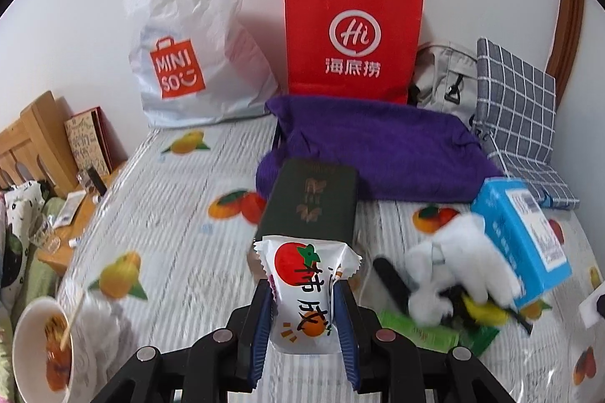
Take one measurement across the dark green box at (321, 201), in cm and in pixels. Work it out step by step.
Actual size ≈ 7.8 cm
Edges: (268, 199), (356, 203)
Size in the image = √((356 - 268)² + (203 - 199)²) = 88 px
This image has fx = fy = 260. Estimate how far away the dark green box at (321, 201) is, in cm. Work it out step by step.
Distance from the camera = focal length × actual size / size in the image = 260 × 7.8 / 88 = 23.0 cm
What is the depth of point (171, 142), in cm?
37.9
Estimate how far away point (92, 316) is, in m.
0.176
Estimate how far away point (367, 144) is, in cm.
37.2
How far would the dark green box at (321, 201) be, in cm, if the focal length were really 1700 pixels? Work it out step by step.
Distance from the camera = focal length × actual size / size in the image = 1700 × 7.8 / 88 = 150.7 cm
